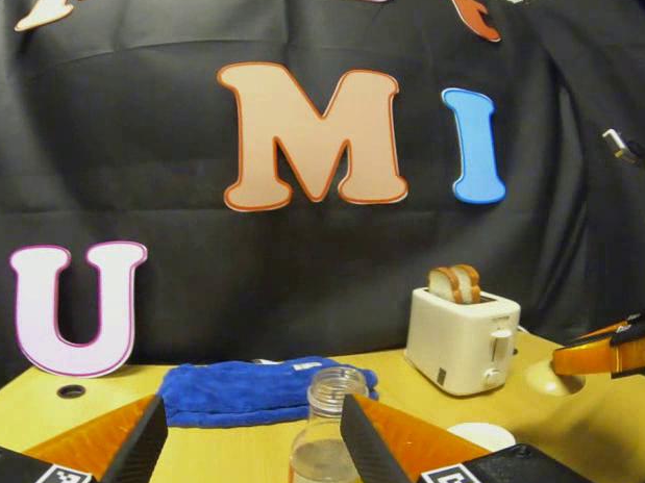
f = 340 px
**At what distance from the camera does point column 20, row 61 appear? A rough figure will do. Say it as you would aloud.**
thirty-nine centimetres

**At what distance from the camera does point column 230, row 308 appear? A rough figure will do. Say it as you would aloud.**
fifty-eight centimetres

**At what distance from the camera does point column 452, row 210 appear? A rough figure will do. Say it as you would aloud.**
sixty-eight centimetres

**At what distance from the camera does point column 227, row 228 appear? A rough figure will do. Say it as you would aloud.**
fifty-six centimetres

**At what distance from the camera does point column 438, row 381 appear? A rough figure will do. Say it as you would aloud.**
forty-eight centimetres

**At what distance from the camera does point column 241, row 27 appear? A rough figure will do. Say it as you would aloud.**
fifty-two centimetres

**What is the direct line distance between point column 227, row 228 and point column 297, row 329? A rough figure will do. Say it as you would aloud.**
twenty-six centimetres

